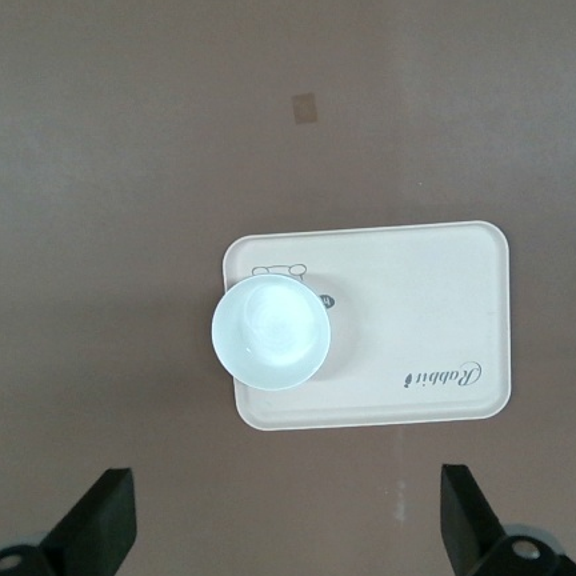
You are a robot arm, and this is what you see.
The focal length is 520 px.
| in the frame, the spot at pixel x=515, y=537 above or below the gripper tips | below |
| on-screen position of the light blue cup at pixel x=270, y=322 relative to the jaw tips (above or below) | above |
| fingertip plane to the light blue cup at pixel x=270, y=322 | 392 mm |
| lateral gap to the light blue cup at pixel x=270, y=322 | 47 mm left |
